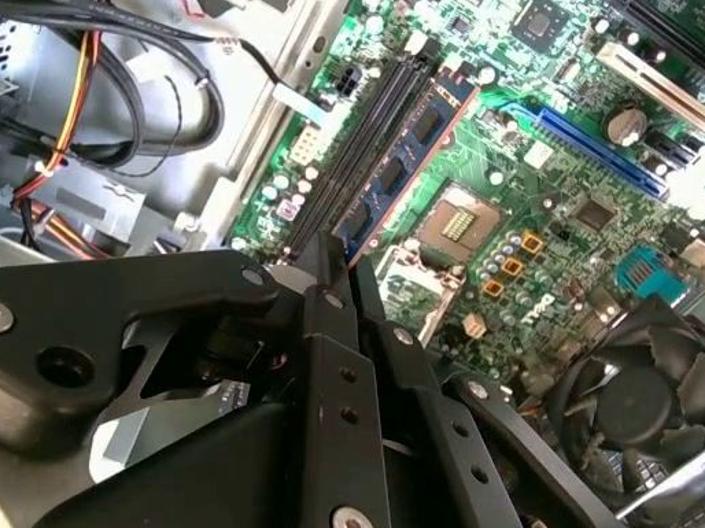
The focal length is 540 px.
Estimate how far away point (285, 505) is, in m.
0.068
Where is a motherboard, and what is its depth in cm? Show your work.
Position in the image: (538, 122)
Endpoints: (329, 43), (701, 235)
Span in the image = √((701 - 329)² + (235 - 43)²) = 419 px
Physical span ≈ 23.9 cm
Distance from the camera = focal length × physical span / span in the image = 540 × 23.9 / 419 = 30.8 cm
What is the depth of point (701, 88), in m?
0.281
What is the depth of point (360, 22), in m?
0.275
